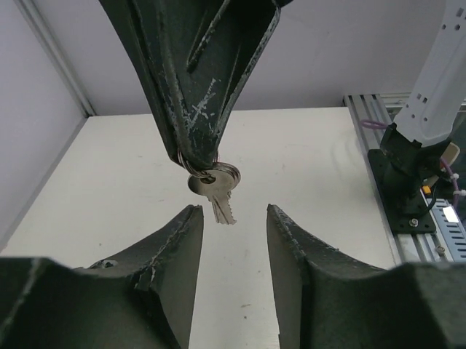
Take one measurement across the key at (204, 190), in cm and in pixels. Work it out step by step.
True size ≈ 1.8 cm
Edge pixels: (190, 189), (230, 194)
Size in the image = √((230 − 190)² + (194 − 189)²) = 40 px
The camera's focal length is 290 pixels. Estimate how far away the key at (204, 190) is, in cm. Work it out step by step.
Depth = focal length × true size / size in the image = 290 × 1.8 / 40 = 13.1 cm
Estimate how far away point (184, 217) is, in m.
0.121
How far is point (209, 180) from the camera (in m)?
0.117
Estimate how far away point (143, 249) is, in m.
0.086
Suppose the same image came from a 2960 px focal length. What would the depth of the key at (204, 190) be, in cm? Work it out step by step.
Depth = focal length × true size / size in the image = 2960 × 1.8 / 40 = 133.2 cm
